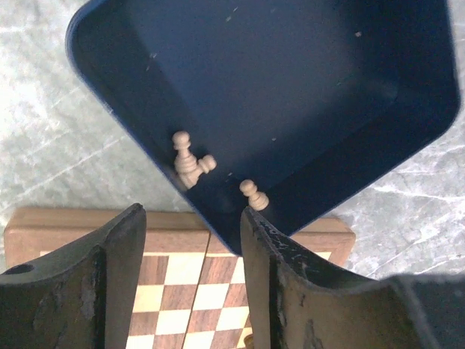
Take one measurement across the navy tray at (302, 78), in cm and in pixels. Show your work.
Actual size ≈ 21.9 cm
Edges: (120, 122), (452, 122)
Apparent size = 452 - 120 = 332 px
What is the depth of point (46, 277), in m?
0.068
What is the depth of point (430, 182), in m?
0.321
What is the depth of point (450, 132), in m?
0.297
